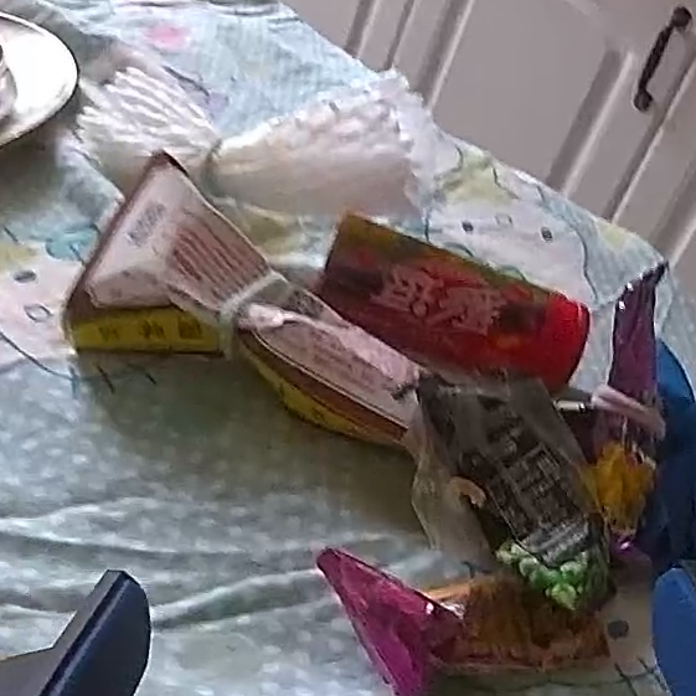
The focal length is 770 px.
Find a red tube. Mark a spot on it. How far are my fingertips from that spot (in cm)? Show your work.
Where the fingertips would meet: pixel (390, 591), depth ≈ 13.1 cm
Red tube: pixel (455, 310), depth ≈ 24.7 cm
Forward = object depth - fingertip depth = 24.7 - 13.1 = 11.6 cm
Right of the fingertips ≈ 2.1 cm
Down from the fingertips ≈ -6.1 cm
Total distance = sqrt(forward^2 + right^2 + down^2) = sqrt(11.6^2 + 2.1^2 + (-6.1)^2) = 13.3 cm
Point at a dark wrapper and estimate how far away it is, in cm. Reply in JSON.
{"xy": [517, 496], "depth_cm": 18.4}
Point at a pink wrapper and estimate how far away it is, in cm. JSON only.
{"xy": [455, 627], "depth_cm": 15.0}
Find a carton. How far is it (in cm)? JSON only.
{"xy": [158, 273], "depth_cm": 19.3}
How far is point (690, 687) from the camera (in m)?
0.098
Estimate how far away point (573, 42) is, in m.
0.812
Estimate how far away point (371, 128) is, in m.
0.231
